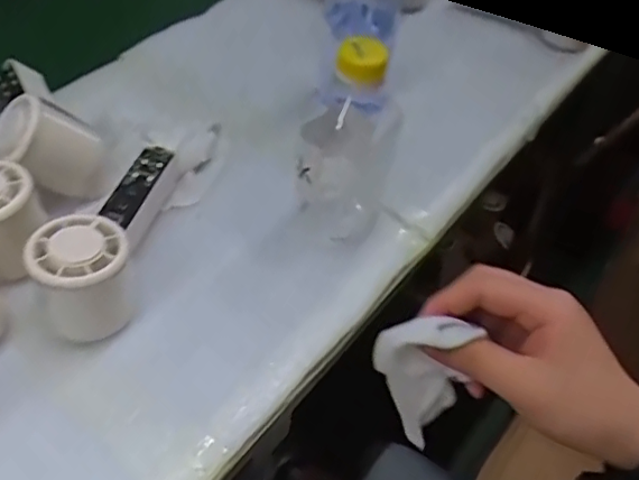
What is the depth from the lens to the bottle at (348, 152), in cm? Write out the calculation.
Edges: (377, 38), (328, 237)
Actual size across the line of sight ≈ 14.1 cm
Size in the image = √((377 − 328)² + (237 − 38)²) = 205 px
Focal length ≈ 640 px
Depth = focal length × actual size / size in the image = 640 × 14.1 / 205 = 44.0 cm
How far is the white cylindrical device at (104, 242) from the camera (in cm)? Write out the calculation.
Edges: (27, 272), (176, 159)
Actual size across the line of sight ≈ 12.5 cm
Size in the image = √((176 − 27)² + (272 − 159)²) = 187 px
Depth = focal length × actual size / size in the image = 640 × 12.5 / 187 = 42.8 cm
